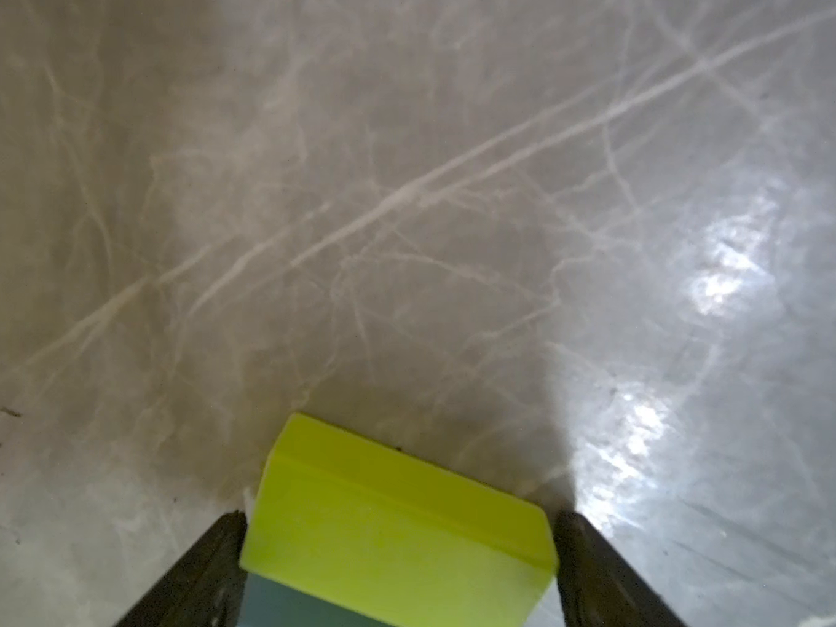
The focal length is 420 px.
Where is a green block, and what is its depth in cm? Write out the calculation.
Pixel: (377, 532)
Opposite edges: (260, 486), (541, 595)
Apparent size = √((541 - 260)² + (595 - 486)²) = 301 px
Actual size ≈ 6.0 cm
Depth = focal length × actual size / apparent size = 420 × 6.0 / 301 = 8.4 cm
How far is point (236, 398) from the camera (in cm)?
9.7
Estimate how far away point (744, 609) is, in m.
0.099
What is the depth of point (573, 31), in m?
0.068
